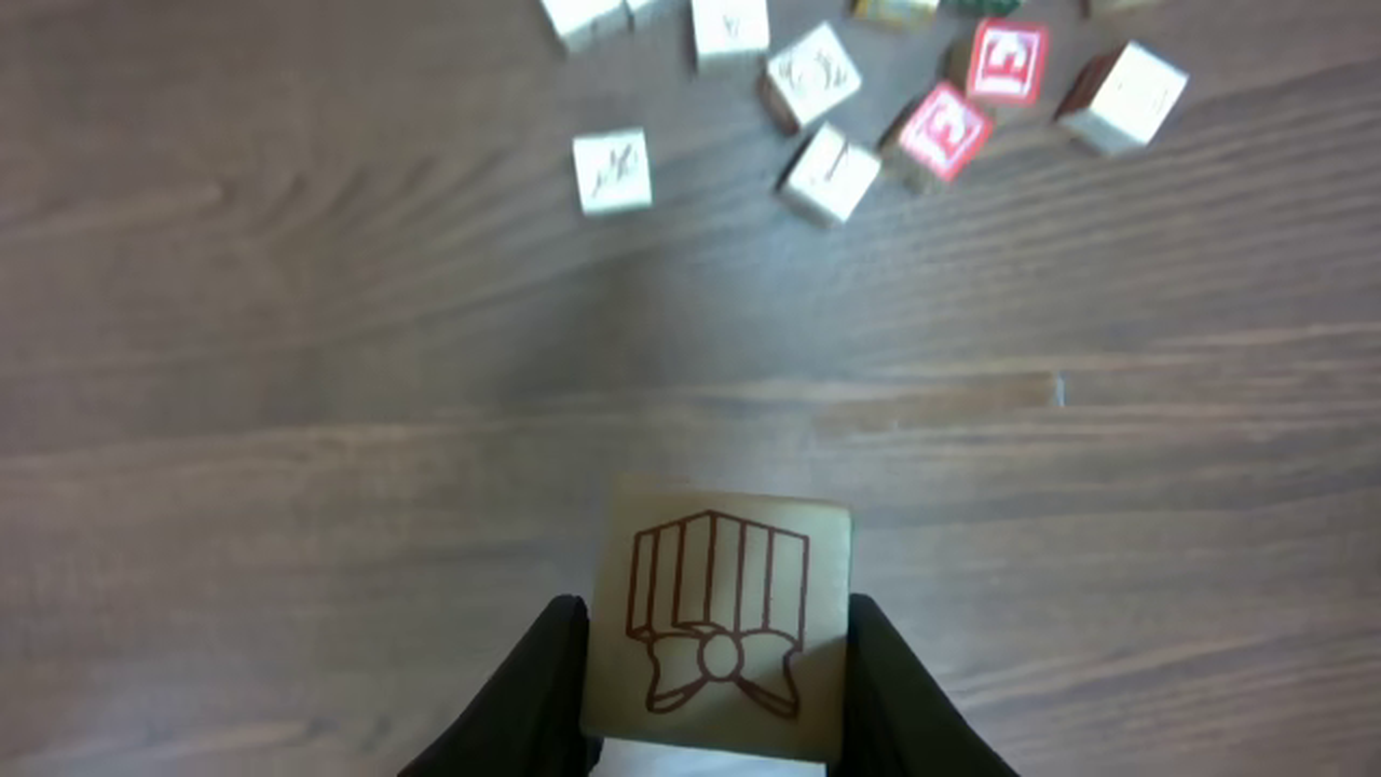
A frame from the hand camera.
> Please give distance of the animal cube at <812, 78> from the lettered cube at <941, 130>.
5.9 centimeters
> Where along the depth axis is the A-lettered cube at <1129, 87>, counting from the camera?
28.9 centimeters
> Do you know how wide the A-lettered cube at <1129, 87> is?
3.8 centimeters
